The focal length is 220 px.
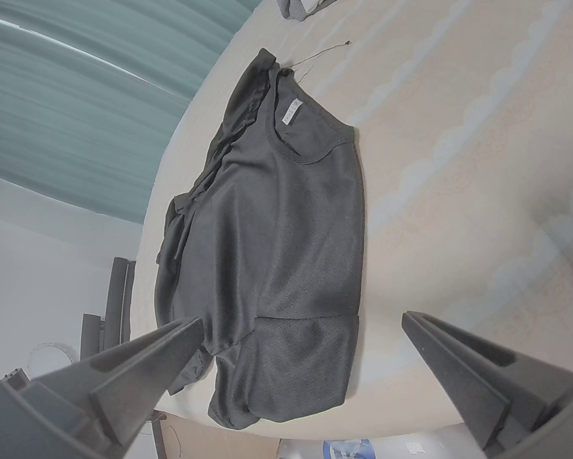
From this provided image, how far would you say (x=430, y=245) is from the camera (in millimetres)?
104

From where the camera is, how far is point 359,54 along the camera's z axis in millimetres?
171

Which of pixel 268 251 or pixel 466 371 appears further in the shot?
pixel 268 251

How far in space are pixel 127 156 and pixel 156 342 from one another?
219.3cm

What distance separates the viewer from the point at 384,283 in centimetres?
12.0

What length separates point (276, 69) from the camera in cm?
26.3

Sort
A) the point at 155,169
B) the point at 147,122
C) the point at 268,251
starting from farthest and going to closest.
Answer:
1. the point at 155,169
2. the point at 147,122
3. the point at 268,251

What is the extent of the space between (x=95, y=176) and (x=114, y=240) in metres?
0.746

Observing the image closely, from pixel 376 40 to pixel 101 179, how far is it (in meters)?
2.484

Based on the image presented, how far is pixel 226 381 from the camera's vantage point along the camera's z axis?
194 millimetres

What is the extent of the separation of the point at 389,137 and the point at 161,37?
1697 mm

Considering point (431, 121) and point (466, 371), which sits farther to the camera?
point (431, 121)

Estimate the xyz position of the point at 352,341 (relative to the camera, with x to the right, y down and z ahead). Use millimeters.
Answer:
(38, 66, 118)

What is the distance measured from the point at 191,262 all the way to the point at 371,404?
323 mm

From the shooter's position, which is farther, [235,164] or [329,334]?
[235,164]

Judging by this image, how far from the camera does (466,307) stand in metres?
0.084

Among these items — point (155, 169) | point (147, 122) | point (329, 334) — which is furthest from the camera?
point (155, 169)

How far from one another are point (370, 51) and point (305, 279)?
0.215 meters

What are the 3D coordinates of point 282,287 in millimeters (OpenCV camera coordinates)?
(-3, 43, 162)

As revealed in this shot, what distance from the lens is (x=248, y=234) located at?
23.4 cm

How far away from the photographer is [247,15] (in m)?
1.017

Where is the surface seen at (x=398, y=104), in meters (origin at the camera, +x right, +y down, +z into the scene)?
(0.082, -0.091, 0.134)

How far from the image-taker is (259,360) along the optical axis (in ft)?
0.546
